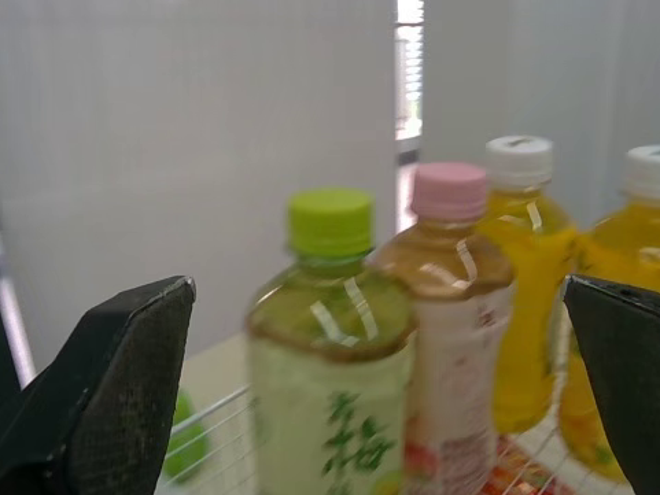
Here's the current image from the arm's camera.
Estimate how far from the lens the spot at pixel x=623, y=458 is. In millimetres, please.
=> Approximately 83mm
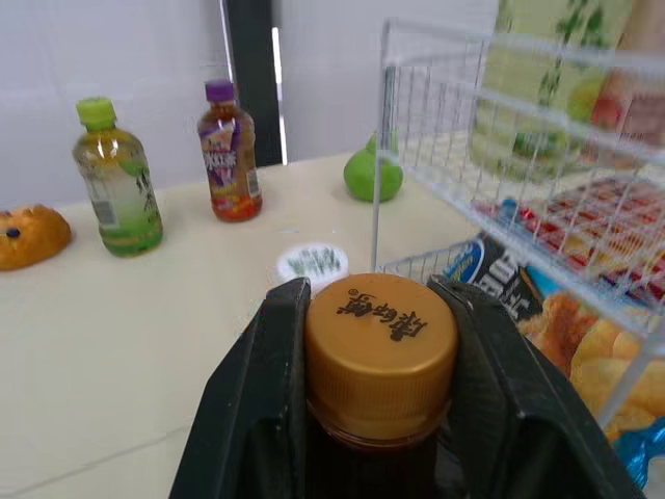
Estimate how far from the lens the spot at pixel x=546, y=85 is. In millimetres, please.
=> Approximately 193mm
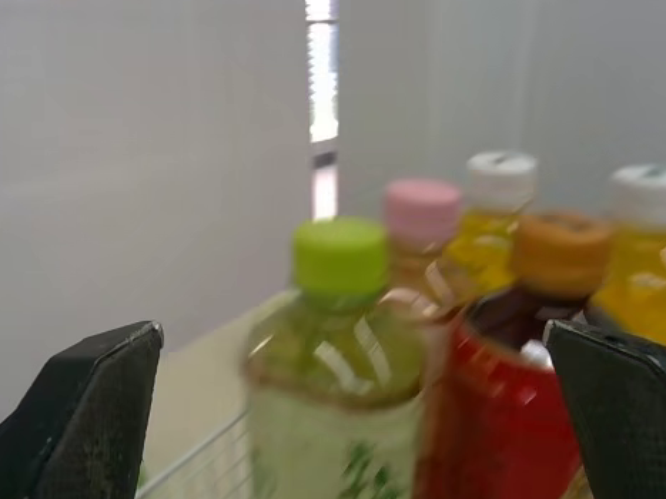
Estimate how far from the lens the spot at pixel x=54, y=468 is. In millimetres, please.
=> Approximately 58mm
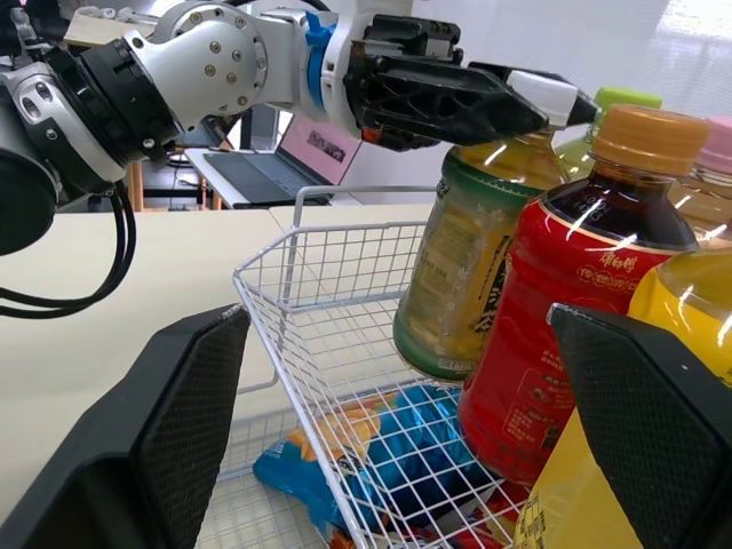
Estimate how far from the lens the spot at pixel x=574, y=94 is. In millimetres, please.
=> Approximately 167mm
